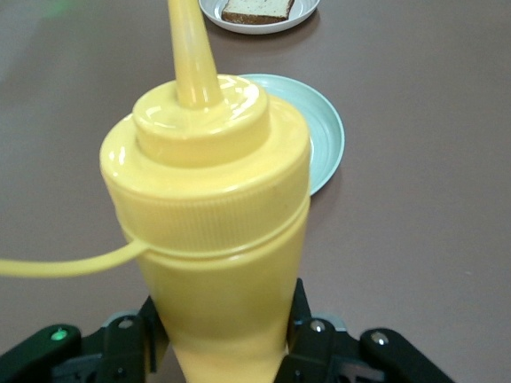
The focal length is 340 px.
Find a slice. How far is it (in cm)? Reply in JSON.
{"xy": [263, 1], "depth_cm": 55.4}
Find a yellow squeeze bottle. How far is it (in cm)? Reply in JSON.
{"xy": [205, 166], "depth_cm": 7.6}
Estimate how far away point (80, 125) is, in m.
0.431
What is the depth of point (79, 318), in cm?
29.0
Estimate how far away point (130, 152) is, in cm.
7.9
